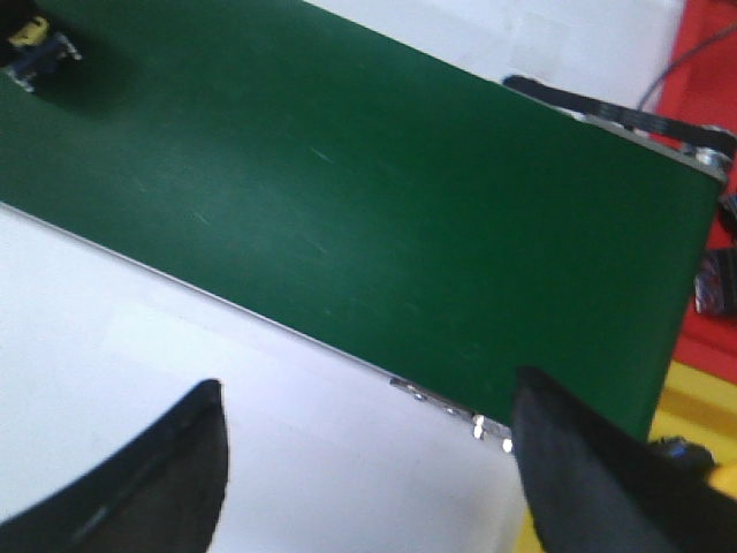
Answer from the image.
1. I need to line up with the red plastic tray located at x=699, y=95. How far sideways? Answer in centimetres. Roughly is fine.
21 to the right
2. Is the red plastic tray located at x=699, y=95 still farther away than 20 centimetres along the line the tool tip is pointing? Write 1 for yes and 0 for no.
1
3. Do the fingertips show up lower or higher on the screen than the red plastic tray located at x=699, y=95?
lower
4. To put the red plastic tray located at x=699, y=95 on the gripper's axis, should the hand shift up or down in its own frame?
up
